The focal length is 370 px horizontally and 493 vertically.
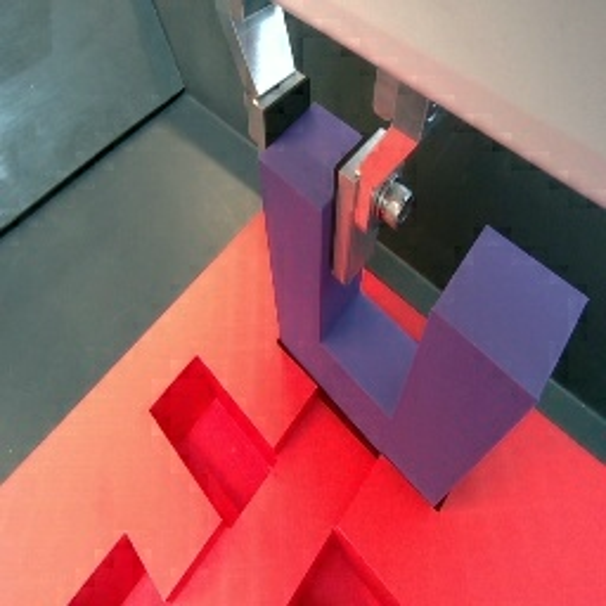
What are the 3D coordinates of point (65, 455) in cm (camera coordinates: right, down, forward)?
(-12.0, 5.9, 18.9)

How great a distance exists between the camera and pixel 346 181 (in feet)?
0.367

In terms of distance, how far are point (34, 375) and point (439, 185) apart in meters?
0.311

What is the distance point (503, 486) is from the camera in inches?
6.61

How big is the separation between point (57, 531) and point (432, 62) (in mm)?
209

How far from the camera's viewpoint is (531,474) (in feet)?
0.555

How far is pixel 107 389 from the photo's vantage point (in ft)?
0.670

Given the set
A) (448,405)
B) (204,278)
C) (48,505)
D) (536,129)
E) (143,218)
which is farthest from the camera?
(143,218)

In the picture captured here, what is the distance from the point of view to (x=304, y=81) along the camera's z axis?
133mm

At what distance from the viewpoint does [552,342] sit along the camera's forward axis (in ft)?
0.318

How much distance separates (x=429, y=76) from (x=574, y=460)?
168 millimetres

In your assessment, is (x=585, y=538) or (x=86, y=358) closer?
(x=585, y=538)

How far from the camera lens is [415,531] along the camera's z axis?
16.3cm

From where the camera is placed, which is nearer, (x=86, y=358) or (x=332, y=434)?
(x=332, y=434)

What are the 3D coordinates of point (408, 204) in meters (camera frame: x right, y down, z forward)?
(0.034, -0.022, 0.112)

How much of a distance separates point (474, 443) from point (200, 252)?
0.248 meters

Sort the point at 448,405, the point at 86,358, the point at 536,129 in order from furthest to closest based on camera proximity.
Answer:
the point at 86,358, the point at 448,405, the point at 536,129

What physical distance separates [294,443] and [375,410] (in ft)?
0.163

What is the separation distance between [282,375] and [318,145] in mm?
101

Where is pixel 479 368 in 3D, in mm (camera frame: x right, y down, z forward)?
(50, 14, 101)

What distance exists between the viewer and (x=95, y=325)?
288mm

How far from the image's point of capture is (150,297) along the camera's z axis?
0.296 m

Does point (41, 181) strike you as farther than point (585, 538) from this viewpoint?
Yes
